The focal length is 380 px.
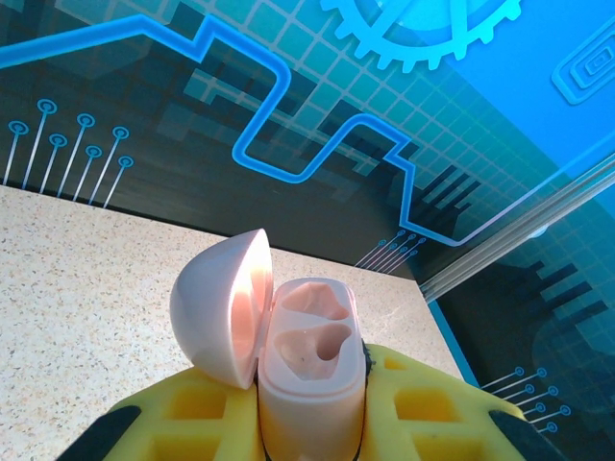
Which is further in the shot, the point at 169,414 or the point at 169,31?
the point at 169,31

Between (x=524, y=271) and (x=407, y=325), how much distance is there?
11.42 inches

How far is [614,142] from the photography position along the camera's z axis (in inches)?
27.65

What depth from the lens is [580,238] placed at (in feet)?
2.474

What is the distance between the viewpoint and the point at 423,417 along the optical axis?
70 mm

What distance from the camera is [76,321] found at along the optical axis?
397mm

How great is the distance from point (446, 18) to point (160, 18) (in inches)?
12.45

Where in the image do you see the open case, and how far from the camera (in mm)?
(307,360), 73 mm

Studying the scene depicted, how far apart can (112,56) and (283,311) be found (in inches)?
15.65

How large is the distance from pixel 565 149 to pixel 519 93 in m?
0.216

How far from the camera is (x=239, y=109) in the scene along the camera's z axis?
1.495 feet

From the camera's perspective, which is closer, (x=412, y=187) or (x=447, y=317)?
(x=412, y=187)

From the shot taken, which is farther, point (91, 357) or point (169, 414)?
point (91, 357)

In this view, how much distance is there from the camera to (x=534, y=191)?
30.29 inches

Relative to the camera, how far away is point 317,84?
457 millimetres

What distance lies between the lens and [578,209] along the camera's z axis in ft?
2.519

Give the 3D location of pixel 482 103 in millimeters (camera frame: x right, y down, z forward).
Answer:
(259, -187, 548)

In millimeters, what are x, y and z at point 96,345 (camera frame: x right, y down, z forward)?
(-225, 123, 396)
